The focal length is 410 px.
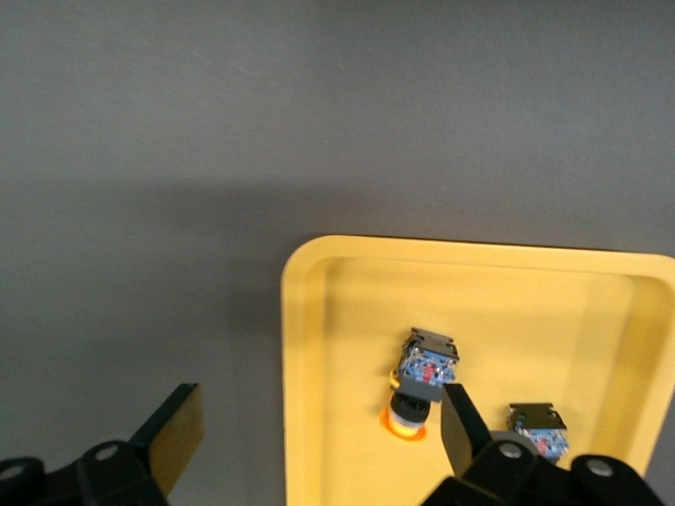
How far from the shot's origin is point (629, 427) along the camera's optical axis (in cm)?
29.4

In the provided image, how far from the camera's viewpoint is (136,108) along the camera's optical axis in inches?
11.04

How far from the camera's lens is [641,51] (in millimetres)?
239

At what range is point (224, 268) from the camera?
1.022 feet

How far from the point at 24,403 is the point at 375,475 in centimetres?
33.1

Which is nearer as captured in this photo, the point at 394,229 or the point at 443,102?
the point at 443,102

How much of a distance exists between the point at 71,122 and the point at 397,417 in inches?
12.45

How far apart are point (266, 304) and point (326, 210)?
8.9 centimetres

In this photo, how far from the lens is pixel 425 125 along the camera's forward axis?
0.264 metres

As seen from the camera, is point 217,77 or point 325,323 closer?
point 217,77

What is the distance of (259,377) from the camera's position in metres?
0.340

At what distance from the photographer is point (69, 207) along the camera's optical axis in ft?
1.014

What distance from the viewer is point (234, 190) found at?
29.1 cm

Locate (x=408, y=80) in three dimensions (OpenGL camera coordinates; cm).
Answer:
(4.3, 11.0, -25.7)

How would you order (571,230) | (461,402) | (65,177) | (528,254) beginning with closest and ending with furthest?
(461,402)
(528,254)
(571,230)
(65,177)

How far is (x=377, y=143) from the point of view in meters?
0.271

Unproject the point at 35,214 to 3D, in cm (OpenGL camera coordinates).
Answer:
(-23.7, 3.1, -31.4)

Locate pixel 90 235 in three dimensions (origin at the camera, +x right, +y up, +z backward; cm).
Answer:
(-19.5, 1.5, -31.5)

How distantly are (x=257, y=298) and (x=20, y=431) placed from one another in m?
0.288

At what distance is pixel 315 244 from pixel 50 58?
223mm

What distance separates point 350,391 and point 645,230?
0.242 m

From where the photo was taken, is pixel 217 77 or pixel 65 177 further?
pixel 65 177

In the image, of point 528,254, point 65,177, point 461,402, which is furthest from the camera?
point 65,177
